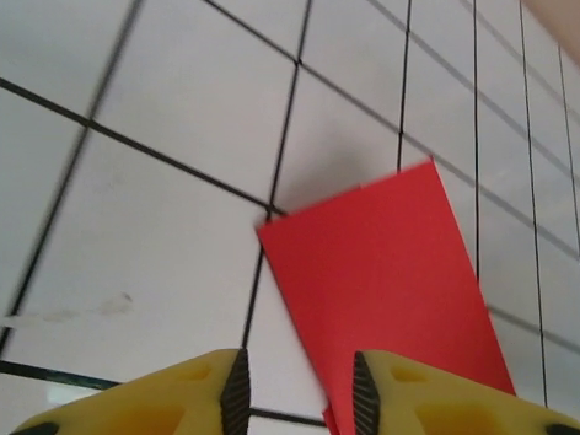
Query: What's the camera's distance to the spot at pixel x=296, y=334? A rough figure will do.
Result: The spot at pixel x=296, y=334 sits about 26 cm away.
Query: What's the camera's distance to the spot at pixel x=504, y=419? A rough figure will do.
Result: The spot at pixel x=504, y=419 sits about 7 cm away.
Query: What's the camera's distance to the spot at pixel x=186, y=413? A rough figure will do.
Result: The spot at pixel x=186, y=413 sits about 7 cm away.
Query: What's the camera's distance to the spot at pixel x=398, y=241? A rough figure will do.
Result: The spot at pixel x=398, y=241 sits about 25 cm away.
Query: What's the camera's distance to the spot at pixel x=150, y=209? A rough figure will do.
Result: The spot at pixel x=150, y=209 sits about 22 cm away.
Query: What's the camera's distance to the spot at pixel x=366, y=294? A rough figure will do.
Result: The spot at pixel x=366, y=294 sits about 25 cm away.
